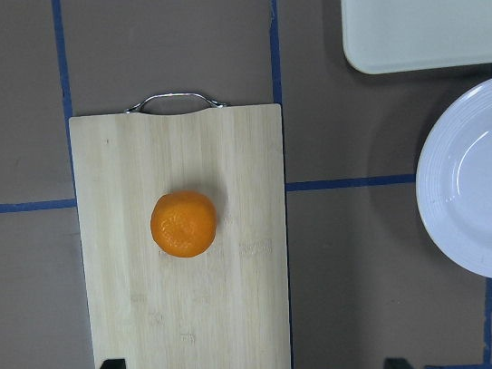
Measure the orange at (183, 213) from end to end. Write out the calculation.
Actual size ≈ 7.0 cm
Opposite edges: (183, 190), (183, 257)
Size in pixels = 257 - 190 = 67 px
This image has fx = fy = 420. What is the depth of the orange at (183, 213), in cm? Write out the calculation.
Depth = focal length · actual size / size in pixels = 420 · 7.0 / 67 = 43.9 cm
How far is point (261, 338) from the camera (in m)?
0.504
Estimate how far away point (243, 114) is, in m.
0.468
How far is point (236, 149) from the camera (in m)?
0.473
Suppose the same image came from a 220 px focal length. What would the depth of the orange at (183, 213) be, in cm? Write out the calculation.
Depth = focal length · actual size / size in pixels = 220 · 7.0 / 67 = 23.0 cm
